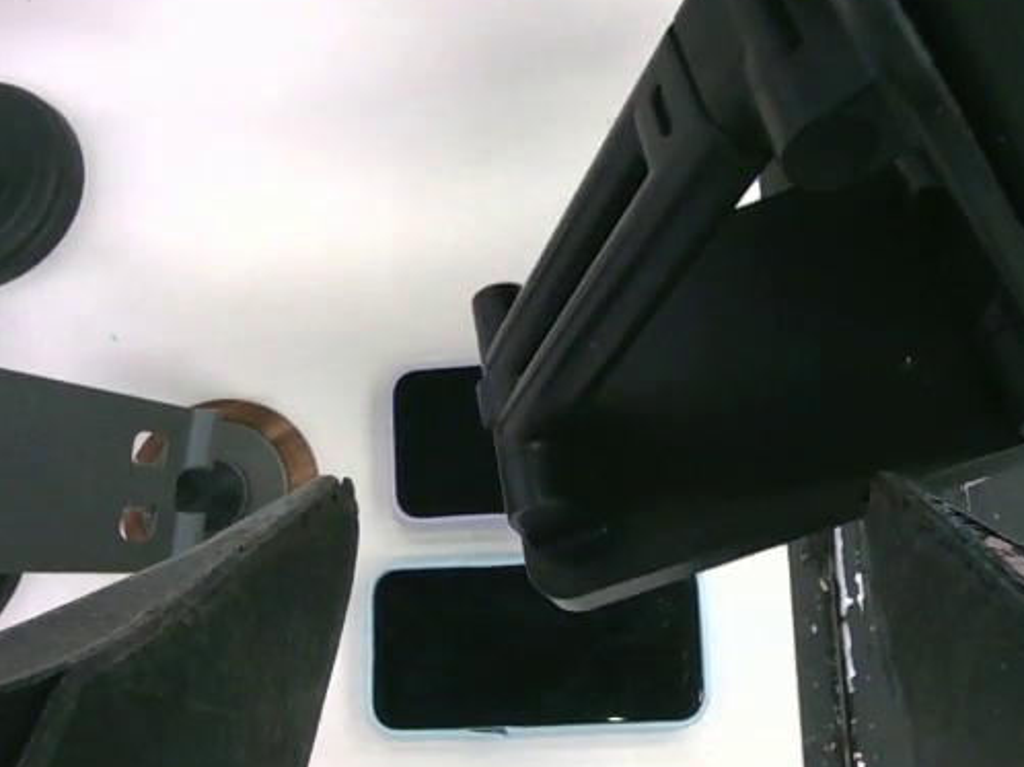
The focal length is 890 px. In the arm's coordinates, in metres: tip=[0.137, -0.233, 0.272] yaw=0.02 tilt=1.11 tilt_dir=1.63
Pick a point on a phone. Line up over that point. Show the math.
Phone: pixel (500, 667)
Spot straight below the gripper: (611, 496)
Error right in the picture ≈ -0.071 m
Error up in the picture ≈ -0.048 m
Picture right, in the arm's axes = (cos(yaw), sin(yaw)) = (cos(0.02), sin(0.02)) = (1.000, 0.020)
Picture up, in the arm's axes = (-sin(yaw), cos(yaw)) = (-0.020, 1.000)
Move = error right × picture right + error up × picture up = -0.071 × (1.000, 0.020) + (-0.048) × (-0.020, 1.000) = (-0.070, -0.049) m
Goal = tip + move = (0.137, -0.233) + (-0.070, -0.049) = (0.067, -0.282) m
Length of the move = √((-0.070)² + (-0.049)²) = 0.085 m
Already lined up (within 0.02 m)? 0.085 ≥ 0.02, so no
